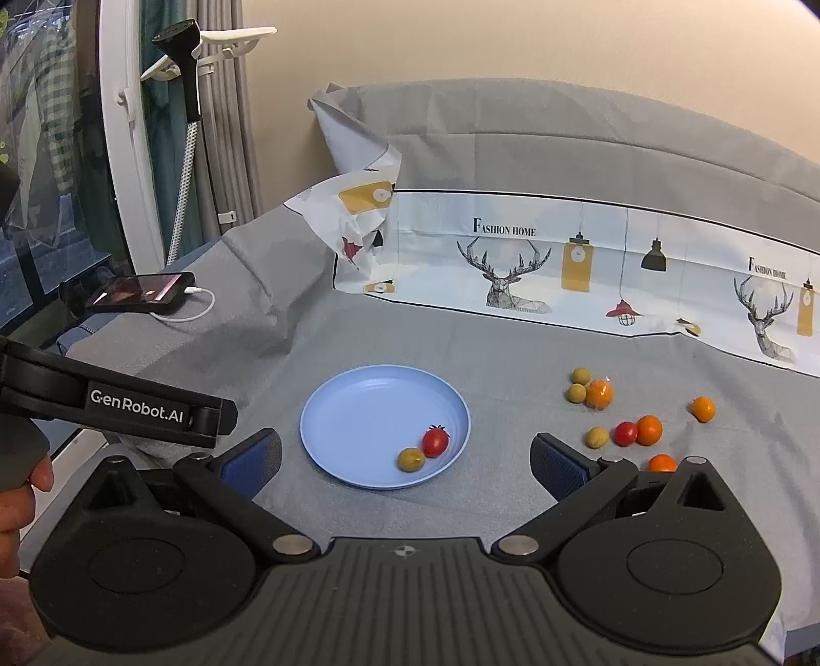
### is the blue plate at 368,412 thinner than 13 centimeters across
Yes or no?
no

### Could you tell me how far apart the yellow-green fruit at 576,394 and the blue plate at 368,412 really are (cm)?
Looks like 27.5 centimeters.

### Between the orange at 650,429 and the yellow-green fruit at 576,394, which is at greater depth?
I'd go with the yellow-green fruit.

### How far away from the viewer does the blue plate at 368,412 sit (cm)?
It's 46.8 centimeters away.

